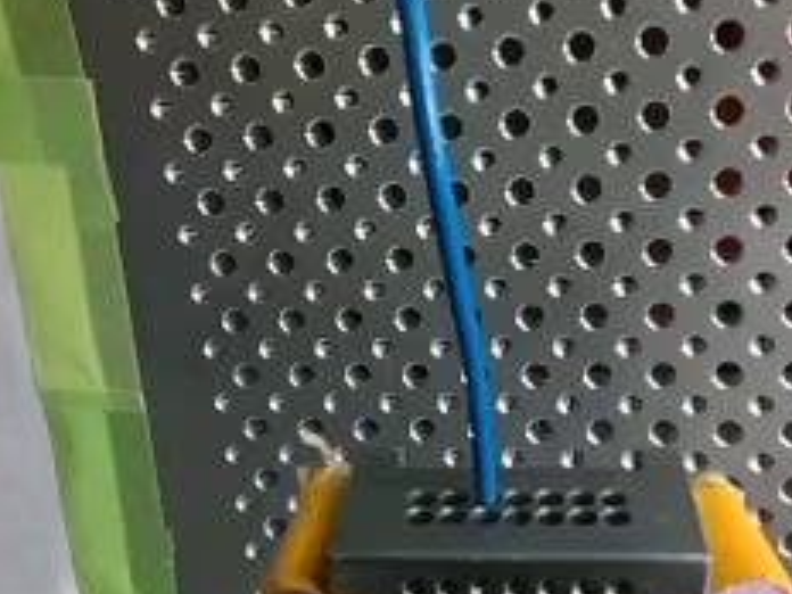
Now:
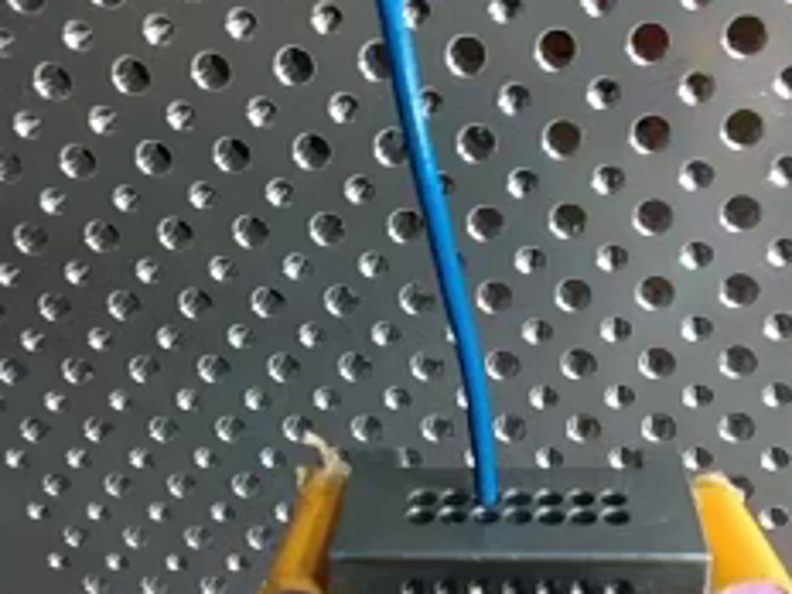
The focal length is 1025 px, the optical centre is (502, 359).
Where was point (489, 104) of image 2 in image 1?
[676, 407]
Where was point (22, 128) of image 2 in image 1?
[327, 405]
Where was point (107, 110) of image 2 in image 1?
[392, 396]
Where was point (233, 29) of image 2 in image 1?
[494, 349]
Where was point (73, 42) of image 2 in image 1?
[377, 352]
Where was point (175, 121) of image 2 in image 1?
[442, 406]
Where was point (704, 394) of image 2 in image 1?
out of view
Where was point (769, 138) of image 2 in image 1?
out of view
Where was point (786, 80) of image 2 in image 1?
out of view
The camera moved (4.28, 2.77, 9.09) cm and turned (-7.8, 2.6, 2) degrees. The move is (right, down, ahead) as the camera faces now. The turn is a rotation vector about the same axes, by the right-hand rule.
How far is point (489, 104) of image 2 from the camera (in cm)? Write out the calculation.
In image 1: (676, 407)
Lens distortion: small
With the camera's turn undone = (676, 407) rotated by (7.8, -2.6, -2) degrees = (628, 262)
Shift in y = 262 − 104 = 158 px
Pixels from centre = 262 − 359 = -97 px
Depth = (focal length × move down − pixels from centre × move ahead) / shift = (1025 × 2.77 − (-97) × 9.09) / 158 = (2839.25 − (-881.73)) / 158 = 3720.98 / 158 = 23.6 cm
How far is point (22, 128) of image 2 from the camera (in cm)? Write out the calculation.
In image 1: (327, 405)
Lens distortion: small
With the camera's turn undone = (327, 405) rotated by (7.8, -2.6, -2) degrees = (277, 272)
Shift in x = 277 − 22 = 255 px
Pixels from centre = 277 − 502 = -225 px
Depth = (focal length × move right − pixels from centre × move ahead) / shift = (1025 × 4.28 − (-225) × 9.09) / 255 = (4387 − (-2045.25)) / 255 = 6432.25 / 255 = 25.2 cm
